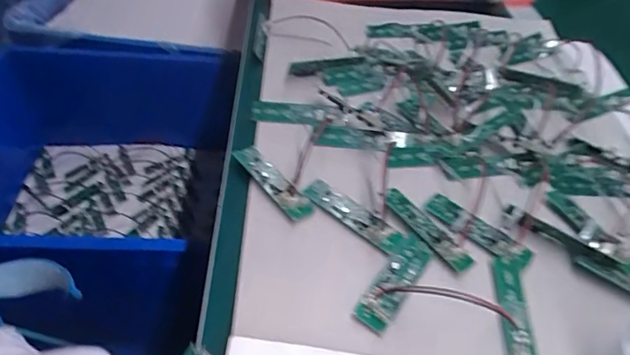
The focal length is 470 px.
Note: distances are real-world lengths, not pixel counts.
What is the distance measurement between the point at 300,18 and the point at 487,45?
0.23 meters

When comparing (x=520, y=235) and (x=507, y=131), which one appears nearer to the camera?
(x=520, y=235)

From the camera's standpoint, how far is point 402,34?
1.832ft

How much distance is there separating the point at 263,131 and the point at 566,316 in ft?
0.88

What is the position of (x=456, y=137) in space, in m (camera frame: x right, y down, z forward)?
(0.122, -0.034, 0.404)

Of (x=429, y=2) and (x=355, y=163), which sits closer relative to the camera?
(x=355, y=163)

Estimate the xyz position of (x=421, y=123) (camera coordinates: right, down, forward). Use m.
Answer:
(0.098, -0.050, 0.428)

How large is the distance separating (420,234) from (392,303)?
0.06 meters

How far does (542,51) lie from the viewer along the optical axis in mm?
577

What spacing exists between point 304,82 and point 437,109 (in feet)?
0.44

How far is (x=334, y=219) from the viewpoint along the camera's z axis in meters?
0.34

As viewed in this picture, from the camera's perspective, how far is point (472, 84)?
46.0 cm

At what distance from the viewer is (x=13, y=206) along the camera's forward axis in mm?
812

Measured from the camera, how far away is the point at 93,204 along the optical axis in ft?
2.68

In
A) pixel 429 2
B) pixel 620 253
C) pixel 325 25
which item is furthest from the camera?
pixel 429 2

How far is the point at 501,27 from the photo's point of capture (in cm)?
61.4

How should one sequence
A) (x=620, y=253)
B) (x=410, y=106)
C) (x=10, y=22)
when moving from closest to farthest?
(x=620, y=253) → (x=410, y=106) → (x=10, y=22)

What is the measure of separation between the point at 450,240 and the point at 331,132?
0.14 metres

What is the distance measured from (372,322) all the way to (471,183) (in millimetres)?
164

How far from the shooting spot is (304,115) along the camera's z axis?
0.42 metres

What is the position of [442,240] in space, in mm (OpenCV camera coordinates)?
(91, 45, 334)

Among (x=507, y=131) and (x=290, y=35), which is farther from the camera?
(x=290, y=35)

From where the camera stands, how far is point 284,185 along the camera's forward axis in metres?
0.35
